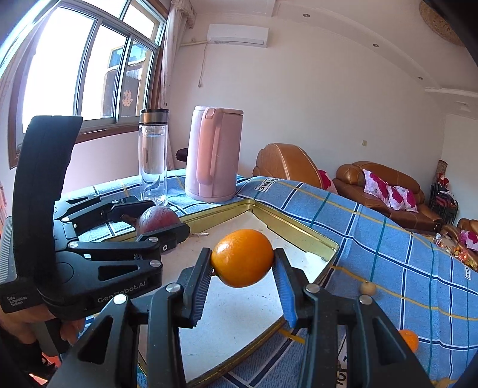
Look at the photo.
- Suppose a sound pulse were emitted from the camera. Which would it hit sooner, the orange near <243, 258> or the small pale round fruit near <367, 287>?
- the orange
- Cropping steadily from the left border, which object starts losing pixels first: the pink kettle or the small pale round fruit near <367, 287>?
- the pink kettle
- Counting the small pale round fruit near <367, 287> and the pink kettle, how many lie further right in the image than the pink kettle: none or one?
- one
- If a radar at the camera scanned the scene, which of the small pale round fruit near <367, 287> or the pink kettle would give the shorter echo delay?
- the small pale round fruit
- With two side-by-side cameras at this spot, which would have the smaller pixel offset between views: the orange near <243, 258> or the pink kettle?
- the pink kettle
